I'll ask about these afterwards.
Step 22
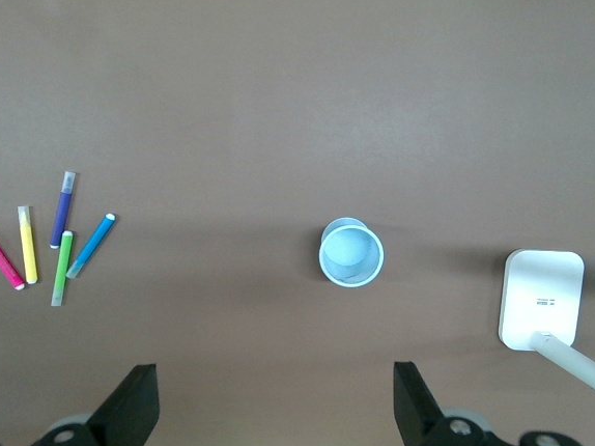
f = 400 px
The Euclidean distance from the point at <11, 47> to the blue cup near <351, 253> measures 25 inches.
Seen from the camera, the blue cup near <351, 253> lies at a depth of 25 inches.
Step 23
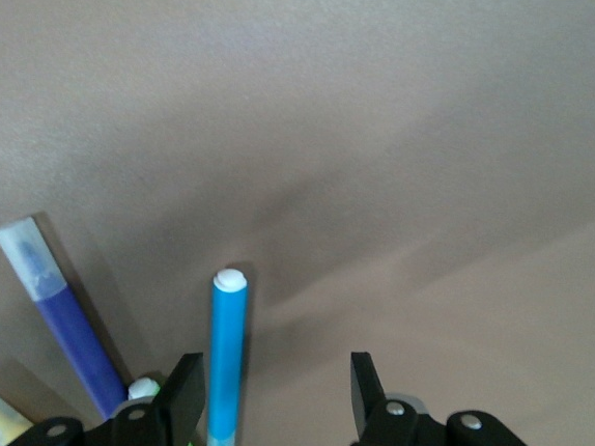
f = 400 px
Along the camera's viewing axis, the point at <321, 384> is 9 inches out.
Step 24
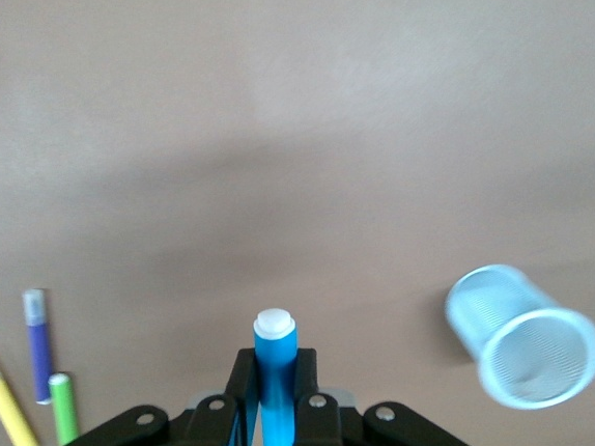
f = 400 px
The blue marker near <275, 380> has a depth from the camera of 6 inches.
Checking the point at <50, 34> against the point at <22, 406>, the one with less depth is the point at <50, 34>.
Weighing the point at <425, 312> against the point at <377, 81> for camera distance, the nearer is the point at <377, 81>.
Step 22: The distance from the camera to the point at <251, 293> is 27 inches.
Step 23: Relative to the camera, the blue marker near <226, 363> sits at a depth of 8 inches.
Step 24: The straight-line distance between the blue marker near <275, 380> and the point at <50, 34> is 15 inches.
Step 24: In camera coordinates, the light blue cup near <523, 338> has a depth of 15 inches.
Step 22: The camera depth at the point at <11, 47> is 25 inches.
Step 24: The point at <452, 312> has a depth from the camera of 16 inches.
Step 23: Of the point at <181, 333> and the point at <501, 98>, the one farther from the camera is the point at <181, 333>.
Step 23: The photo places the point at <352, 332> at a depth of 8 inches.
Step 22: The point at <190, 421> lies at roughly 28 inches from the camera.
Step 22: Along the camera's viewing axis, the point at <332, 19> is 24 inches out.
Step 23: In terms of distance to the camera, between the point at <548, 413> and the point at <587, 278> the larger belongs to the point at <548, 413>.
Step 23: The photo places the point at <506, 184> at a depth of 7 inches.
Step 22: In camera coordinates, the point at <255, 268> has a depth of 26 inches.
